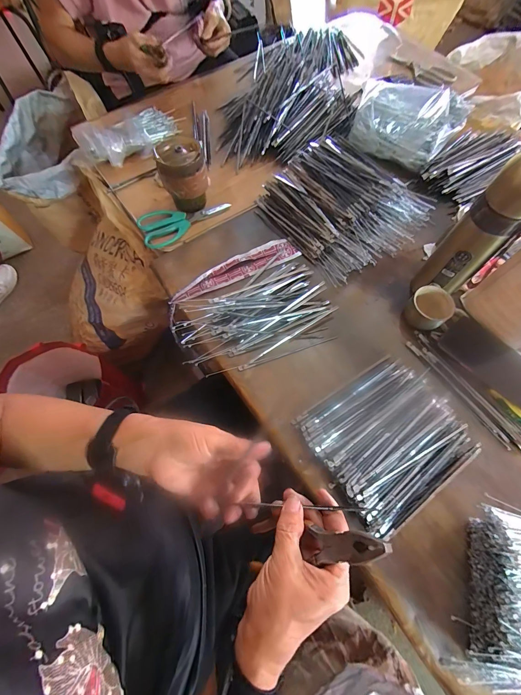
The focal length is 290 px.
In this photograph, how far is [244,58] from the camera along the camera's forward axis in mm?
817

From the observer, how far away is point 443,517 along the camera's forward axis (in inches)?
14.90

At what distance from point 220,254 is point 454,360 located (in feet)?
1.448

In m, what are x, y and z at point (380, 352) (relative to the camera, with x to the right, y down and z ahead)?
(0.196, 0.008, 0.472)

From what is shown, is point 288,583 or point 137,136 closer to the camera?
point 288,583

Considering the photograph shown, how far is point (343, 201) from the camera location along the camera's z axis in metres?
0.535

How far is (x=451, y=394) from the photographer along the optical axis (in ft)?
1.441

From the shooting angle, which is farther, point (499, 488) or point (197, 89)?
point (197, 89)

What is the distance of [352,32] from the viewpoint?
0.934 metres

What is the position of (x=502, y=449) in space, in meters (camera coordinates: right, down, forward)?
(0.346, 0.146, 0.415)

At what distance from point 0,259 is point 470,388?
65.46 inches

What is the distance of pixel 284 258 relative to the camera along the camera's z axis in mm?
551

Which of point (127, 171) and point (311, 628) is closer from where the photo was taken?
point (311, 628)

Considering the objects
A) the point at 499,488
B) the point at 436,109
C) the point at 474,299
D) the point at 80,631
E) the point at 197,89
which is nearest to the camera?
the point at 80,631

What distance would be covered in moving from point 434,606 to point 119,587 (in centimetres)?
35.9

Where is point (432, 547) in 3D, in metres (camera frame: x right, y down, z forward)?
(0.219, 0.255, 0.368)

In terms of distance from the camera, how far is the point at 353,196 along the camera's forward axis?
0.527 meters

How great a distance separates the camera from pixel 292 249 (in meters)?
0.557

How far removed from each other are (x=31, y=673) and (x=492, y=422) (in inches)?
21.66

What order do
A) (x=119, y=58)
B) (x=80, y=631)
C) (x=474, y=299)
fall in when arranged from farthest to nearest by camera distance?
(x=119, y=58) > (x=474, y=299) > (x=80, y=631)

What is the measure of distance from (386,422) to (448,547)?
16.6 cm

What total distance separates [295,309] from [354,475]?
0.864ft

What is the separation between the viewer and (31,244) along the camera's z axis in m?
1.227
